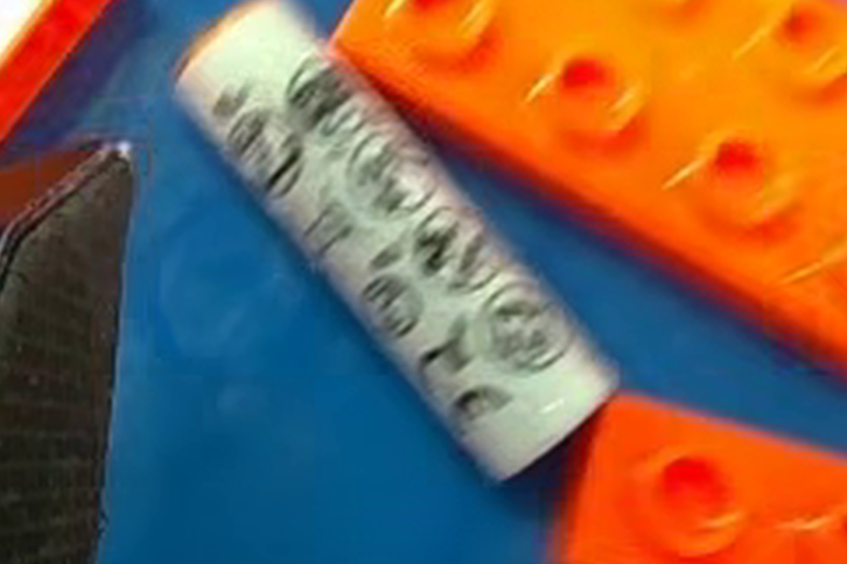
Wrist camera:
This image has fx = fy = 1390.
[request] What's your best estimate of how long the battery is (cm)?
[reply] 4.7 centimetres, roughly.
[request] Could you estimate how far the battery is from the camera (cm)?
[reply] The battery sits about 12.1 centimetres away.
